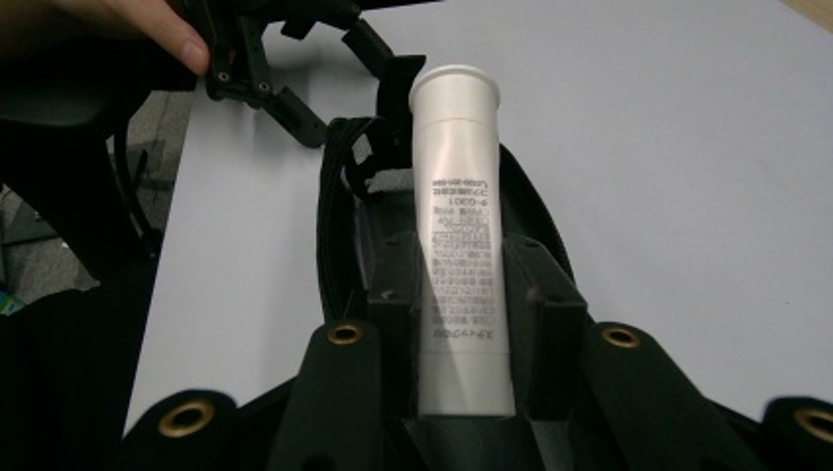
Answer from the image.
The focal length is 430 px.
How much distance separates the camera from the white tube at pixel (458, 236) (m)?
The white tube at pixel (458, 236) lies at roughly 0.096 m from the camera.
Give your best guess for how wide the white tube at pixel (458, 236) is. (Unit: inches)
The white tube at pixel (458, 236) has a width of 0.7 in.
